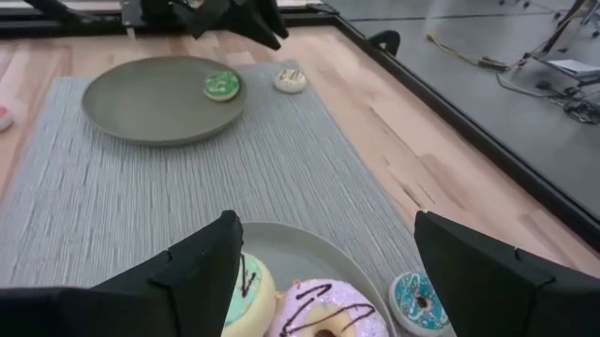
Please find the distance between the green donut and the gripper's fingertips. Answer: Something like 349mm.
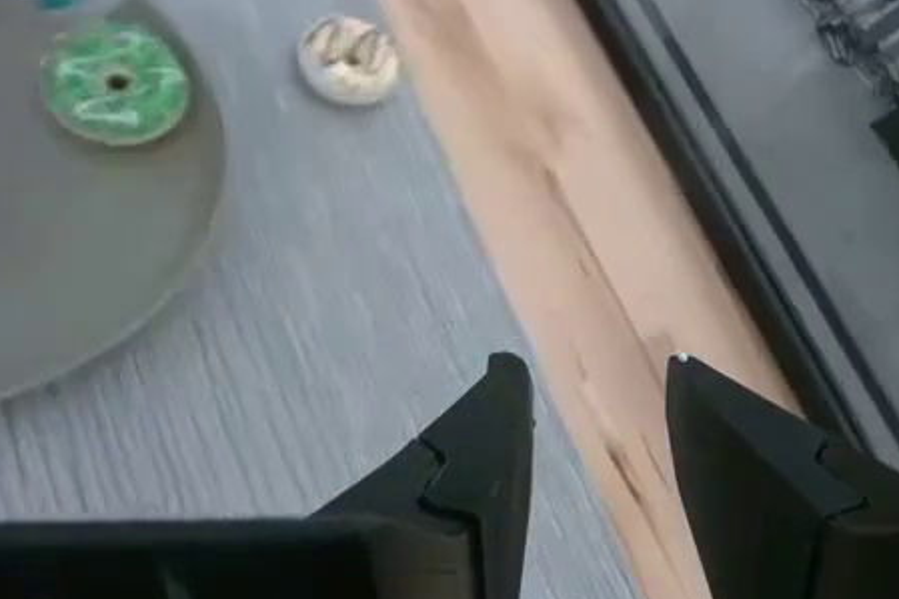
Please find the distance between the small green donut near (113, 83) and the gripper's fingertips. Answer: Something like 243mm.
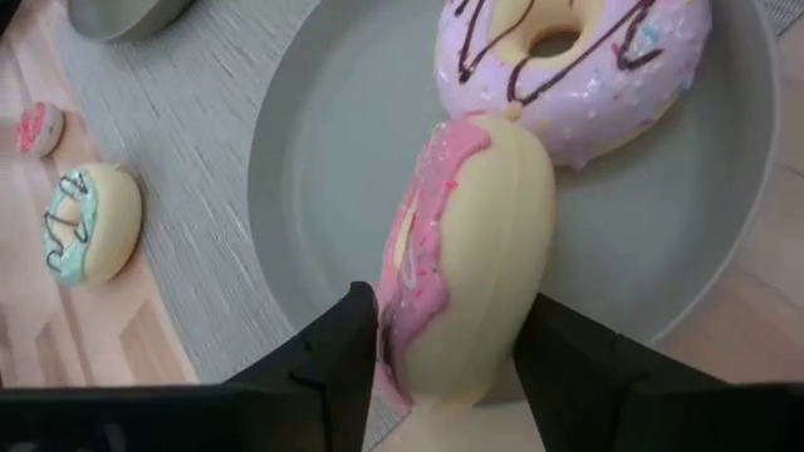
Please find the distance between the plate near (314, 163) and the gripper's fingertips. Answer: Something like 117mm.
